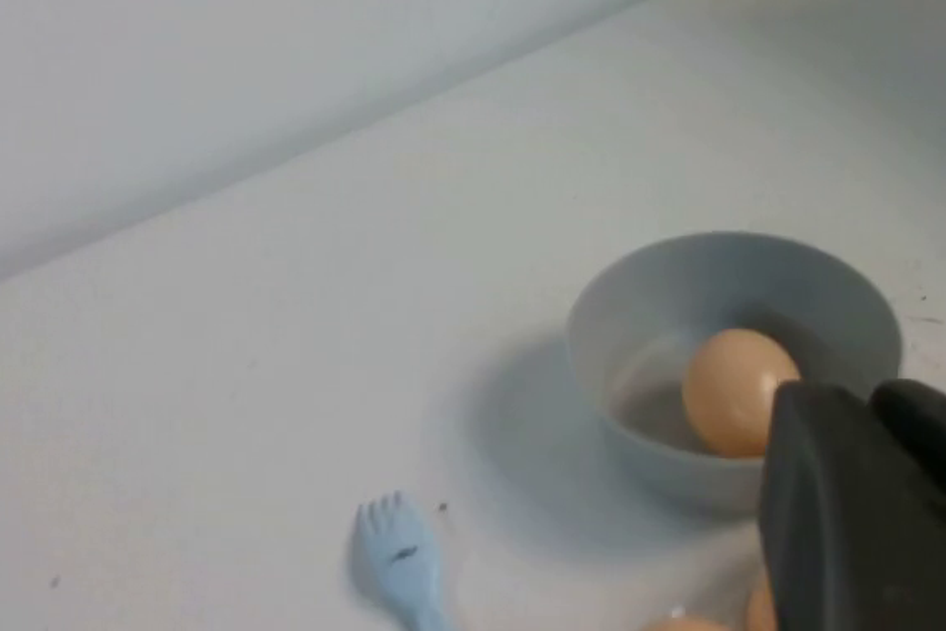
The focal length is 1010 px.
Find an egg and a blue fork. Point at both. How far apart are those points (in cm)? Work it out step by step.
Egg: at (736, 372), depth ≈ 39.9 cm
Blue fork: at (397, 538), depth ≈ 40.0 cm
Gap in the image plane ≈ 14.9 cm
Depth gap = 40.0 - 39.9 = 0.1 cm
Distance = sqrt(gap in the image plane^2 + depth gap^2) = sqrt(14.9^2 + 0.1^2) = 14.9 cm
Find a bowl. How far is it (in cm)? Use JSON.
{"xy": [666, 298], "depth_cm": 45.4}
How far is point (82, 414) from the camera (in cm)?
50.8
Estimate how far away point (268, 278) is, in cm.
56.7
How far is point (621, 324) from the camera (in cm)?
44.7
